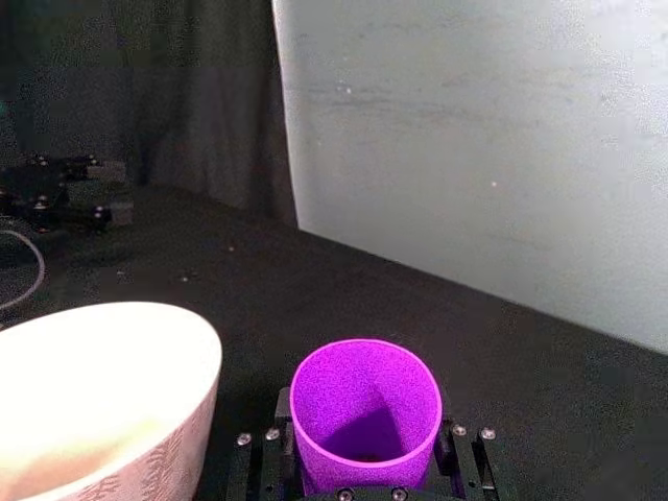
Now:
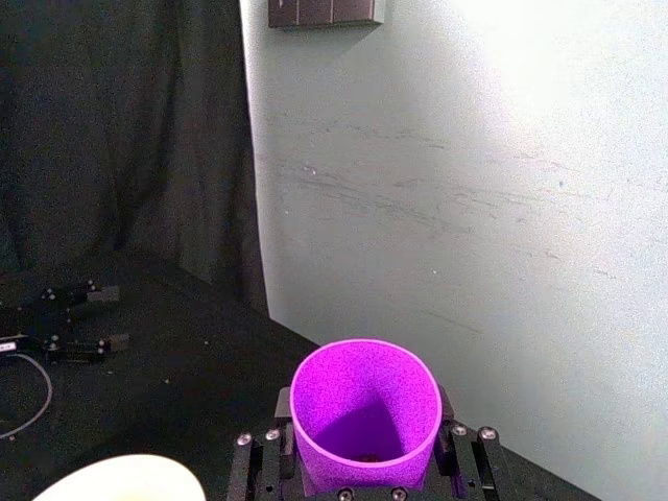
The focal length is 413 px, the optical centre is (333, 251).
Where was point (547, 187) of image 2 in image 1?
[643, 45]
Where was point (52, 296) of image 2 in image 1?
[44, 163]
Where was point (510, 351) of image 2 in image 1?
[591, 267]
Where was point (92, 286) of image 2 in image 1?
[93, 160]
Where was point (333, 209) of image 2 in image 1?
[371, 129]
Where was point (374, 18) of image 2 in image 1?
out of view
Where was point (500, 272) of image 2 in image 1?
[577, 170]
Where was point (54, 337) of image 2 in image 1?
[42, 197]
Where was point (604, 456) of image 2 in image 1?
out of view
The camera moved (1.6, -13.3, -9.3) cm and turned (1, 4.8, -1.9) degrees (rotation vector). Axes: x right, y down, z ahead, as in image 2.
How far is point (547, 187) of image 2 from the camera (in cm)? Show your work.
Same point in image 1: (643, 45)
Lens distortion: small
Corrected for the turn = (643, 45) rotated by (-1, -4.8, 1.9) degrees = (596, 74)
Disparity in y = 74 − 187 = -113 px
Pixels from centre = 74 − 251 = -177 px
Depth = (focal length × move down − pixels from centre × move ahead) / disparity = (413 × (-13.3) − (-177) × (-9.3)) / (-113) = (-5492.9 − 1646.1) / (-113) = -7139 / (-113) = 63.2 cm
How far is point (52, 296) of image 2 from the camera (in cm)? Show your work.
Same point in image 1: (44, 163)
Lens distortion: small
Corrected for the turn = (44, 163) rotated by (-1, -4.8, 1.9) degrees = (-6, 154)
Disparity in y = 154 − 296 = -142 px
Pixels from centre = 154 − 251 = -97 px
Depth = (focal length × move down − pixels from centre × move ahead) / disparity = (413 × (-13.3) − (-97) × (-9.3)) / (-142) = (-5492.9 − 902.1) / (-142) = -6395 / (-142) = 45.0 cm
